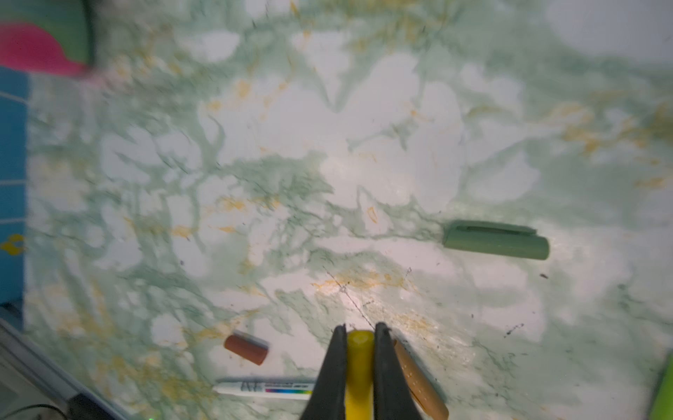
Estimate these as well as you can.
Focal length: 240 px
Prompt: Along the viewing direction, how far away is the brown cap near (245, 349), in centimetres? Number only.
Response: 20.8

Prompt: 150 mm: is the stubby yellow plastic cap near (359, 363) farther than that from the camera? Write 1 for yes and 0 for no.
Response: 0

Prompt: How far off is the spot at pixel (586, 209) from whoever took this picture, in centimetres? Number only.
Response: 13.7

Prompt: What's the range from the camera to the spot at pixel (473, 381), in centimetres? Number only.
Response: 16.4

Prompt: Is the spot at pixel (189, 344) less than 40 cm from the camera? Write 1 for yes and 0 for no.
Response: 1

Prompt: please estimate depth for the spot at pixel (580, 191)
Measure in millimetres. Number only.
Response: 137

